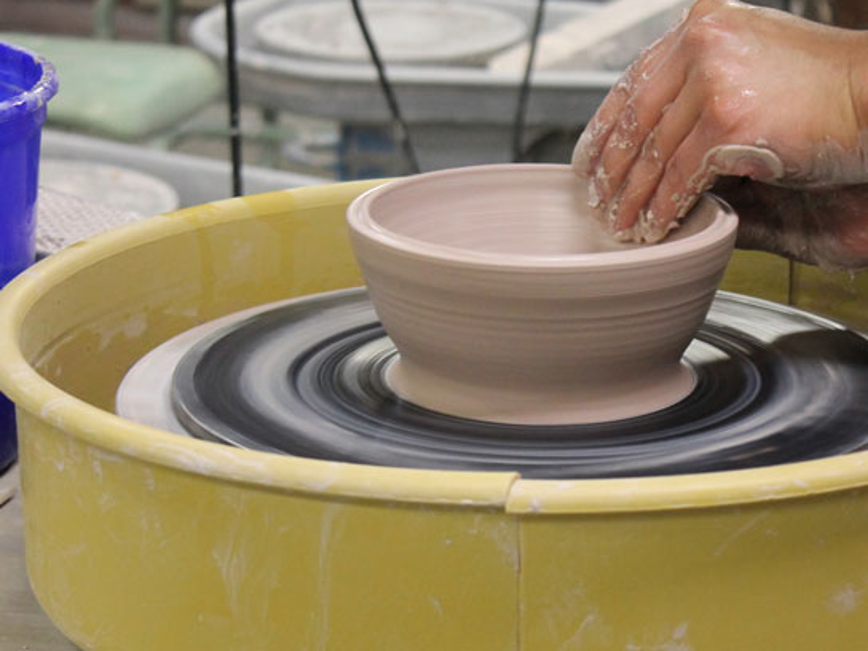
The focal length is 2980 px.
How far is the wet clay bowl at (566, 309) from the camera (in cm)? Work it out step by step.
Edges: (345, 221), (739, 221)
Real size ≈ 15.2 cm
Size in pixels = 739 − 345 = 394 px
Depth = focal length × real size / size in pixels = 2980 × 15.2 / 394 = 115.0 cm
